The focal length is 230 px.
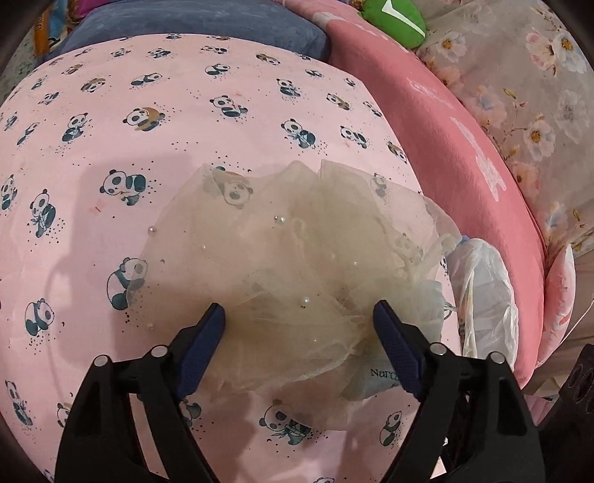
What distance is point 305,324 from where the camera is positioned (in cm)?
12.6

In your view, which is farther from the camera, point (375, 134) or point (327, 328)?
point (375, 134)

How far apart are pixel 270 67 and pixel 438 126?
335 millimetres

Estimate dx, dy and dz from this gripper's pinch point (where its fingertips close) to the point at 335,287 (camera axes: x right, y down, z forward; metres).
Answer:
(0.024, -0.006, 0.010)

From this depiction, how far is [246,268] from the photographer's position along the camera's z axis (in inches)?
5.32

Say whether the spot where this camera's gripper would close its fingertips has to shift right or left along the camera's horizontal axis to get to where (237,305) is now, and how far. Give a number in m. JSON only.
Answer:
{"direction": "left", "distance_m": 0.035}

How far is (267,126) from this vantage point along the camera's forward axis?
7.29 inches

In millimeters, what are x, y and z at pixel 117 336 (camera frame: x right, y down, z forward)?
(-100, 53, 89)

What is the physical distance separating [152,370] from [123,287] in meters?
0.067

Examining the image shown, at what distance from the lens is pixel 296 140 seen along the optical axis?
0.634 feet

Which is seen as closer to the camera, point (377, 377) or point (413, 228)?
point (377, 377)

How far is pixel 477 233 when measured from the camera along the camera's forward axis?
34.4cm

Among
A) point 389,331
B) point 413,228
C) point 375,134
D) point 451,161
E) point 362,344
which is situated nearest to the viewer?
point 389,331

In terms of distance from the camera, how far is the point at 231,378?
108mm

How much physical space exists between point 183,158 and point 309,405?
0.188m

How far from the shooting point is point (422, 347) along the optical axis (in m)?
0.072

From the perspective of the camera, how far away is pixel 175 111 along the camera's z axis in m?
0.152

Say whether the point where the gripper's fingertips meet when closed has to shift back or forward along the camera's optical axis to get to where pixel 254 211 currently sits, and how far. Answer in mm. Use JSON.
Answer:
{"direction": "forward", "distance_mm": 20}

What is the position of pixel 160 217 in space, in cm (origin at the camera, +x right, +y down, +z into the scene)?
(-8.5, -1.5, 12.3)

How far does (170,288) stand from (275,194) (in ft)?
0.313

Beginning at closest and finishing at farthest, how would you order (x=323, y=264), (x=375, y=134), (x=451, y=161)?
1. (x=323, y=264)
2. (x=375, y=134)
3. (x=451, y=161)

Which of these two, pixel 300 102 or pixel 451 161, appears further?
pixel 451 161

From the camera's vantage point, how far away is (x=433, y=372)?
0.060 metres

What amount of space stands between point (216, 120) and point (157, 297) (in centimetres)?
14.5

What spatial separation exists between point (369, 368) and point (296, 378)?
42 mm

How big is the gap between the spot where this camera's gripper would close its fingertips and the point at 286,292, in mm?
9

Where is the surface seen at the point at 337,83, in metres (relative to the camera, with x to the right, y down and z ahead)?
(0.060, -0.239, 0.284)
